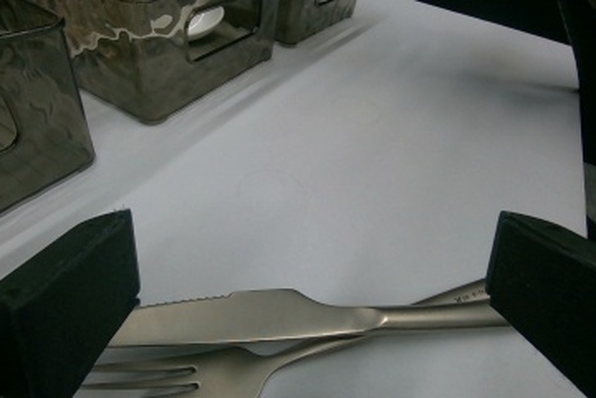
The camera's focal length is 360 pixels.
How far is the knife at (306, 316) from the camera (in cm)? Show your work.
True size ~ 1.6 cm
Edges: (306, 297), (308, 336)
Size in pixels = sqrt((308 - 306)**2 + (336 - 297)**2) = 39 px
Depth = focal length * true size / size in pixels = 360 * 1.6 / 39 = 14.8 cm
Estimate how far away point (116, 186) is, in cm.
19.5
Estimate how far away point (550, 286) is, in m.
0.070
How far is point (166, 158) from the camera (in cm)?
21.6
